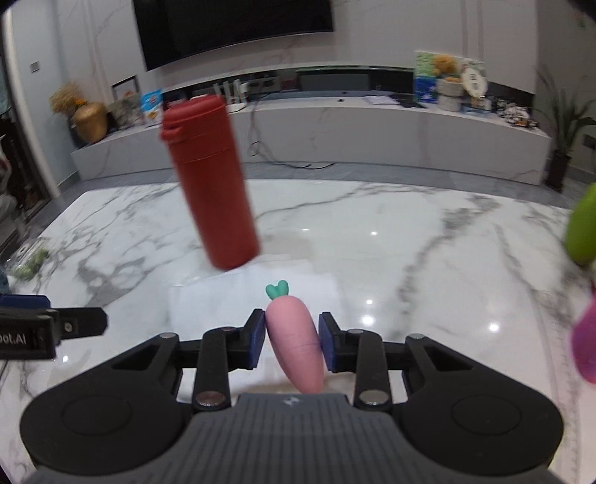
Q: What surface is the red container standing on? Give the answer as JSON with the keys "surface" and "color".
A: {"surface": "marble-patterned table", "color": "white with grey veins"}
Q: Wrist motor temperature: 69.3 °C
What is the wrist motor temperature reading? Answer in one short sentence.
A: The wrist motor temperature is 69.3 °C.
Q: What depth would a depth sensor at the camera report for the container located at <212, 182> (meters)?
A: 0.230
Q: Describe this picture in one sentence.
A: A black gripper holds a pink carrot-shaped object with a green top over a white marble table, with a red cylindrical container behind it and a screen on the far wall.
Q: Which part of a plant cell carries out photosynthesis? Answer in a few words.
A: The chloroplasts
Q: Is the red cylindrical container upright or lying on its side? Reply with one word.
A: Upright
